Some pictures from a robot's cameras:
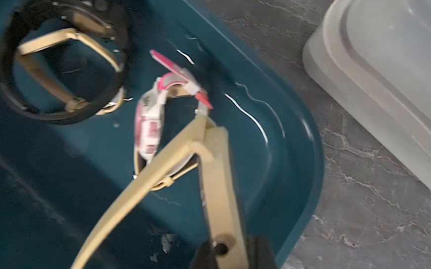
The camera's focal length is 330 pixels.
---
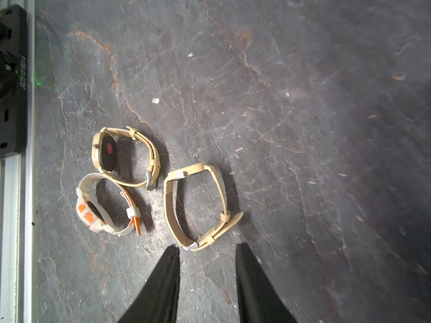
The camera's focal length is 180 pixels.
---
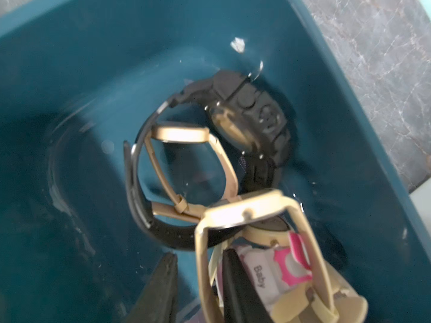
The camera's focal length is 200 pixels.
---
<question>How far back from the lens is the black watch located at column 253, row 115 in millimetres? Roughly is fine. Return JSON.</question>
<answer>{"estimate_mm": 94}</answer>
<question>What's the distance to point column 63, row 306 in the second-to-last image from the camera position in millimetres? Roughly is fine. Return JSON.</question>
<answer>{"estimate_mm": 169}</answer>
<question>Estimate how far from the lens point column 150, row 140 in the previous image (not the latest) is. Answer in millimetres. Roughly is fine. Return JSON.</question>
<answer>{"estimate_mm": 169}</answer>
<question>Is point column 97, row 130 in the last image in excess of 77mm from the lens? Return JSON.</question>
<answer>{"estimate": true}</answer>
